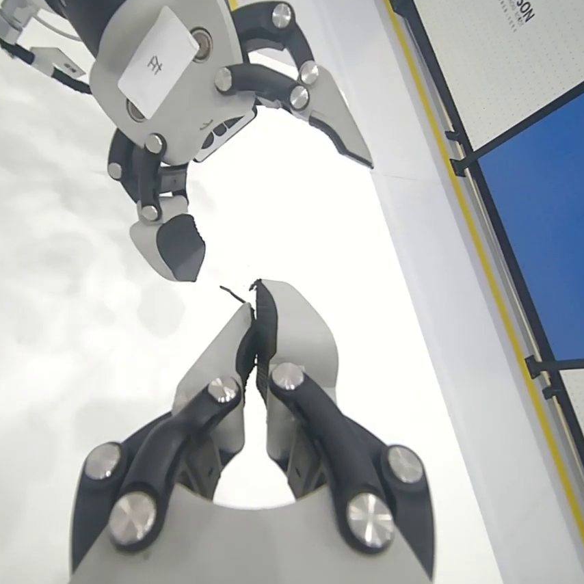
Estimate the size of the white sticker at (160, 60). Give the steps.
True size ≈ 3.8 cm
Opposite edges: (134, 103), (183, 24)
Size in the image = √((183 − 134)² + (103 − 24)²) = 93 px
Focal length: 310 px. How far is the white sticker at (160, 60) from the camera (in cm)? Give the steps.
Distance = focal length × true size ÷ size in the image = 310 × 3.8 ÷ 93 = 12.7 cm
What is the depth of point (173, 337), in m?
0.31
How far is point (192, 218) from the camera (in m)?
0.18
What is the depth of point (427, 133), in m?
2.03
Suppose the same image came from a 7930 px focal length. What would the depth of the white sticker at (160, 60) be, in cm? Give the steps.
Distance = focal length × true size ÷ size in the image = 7930 × 3.8 ÷ 93 = 324.0 cm
